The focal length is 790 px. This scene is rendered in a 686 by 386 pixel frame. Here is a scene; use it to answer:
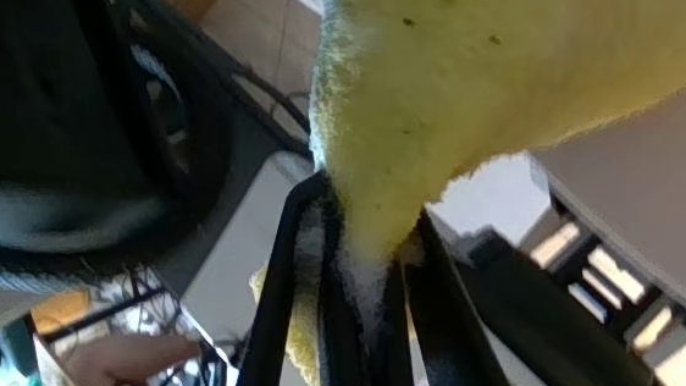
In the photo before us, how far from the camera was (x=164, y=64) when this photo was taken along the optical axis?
489mm

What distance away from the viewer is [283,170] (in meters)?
0.44

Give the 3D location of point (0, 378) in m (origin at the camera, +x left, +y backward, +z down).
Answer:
(0.961, -2.099, 0.516)

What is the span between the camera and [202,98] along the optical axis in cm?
48.0

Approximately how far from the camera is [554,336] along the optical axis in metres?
0.48

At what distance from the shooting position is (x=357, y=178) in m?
0.12

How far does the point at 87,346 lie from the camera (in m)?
2.00

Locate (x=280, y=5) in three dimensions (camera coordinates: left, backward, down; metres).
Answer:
(0.141, -1.699, -0.399)

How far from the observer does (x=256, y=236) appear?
1.483 feet

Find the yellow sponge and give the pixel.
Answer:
(532, 0)

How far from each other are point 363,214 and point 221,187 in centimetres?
36.2

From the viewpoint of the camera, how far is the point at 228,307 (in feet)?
1.51
